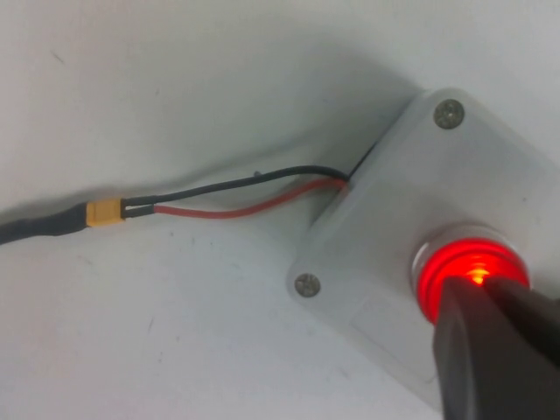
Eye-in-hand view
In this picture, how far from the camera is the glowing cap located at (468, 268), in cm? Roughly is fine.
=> About 13 cm.
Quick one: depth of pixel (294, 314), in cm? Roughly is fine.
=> It's roughly 23 cm from the lens.
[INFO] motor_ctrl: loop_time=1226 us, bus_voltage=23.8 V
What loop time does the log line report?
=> The log line reports a loop time of 1226 us.
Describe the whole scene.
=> A grey box with screws at its corners and a lit round button sits on a pale surface. Two thin wires run from the box to a small connector on a thicker cable at the left. A dark gripper finger reaches in from the lower right, partly covering the button.
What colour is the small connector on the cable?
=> Yellow-orange.
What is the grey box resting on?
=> The grey box is resting on a pale, whitish surface.
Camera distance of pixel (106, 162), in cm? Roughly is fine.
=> It's roughly 23 cm from the lens.
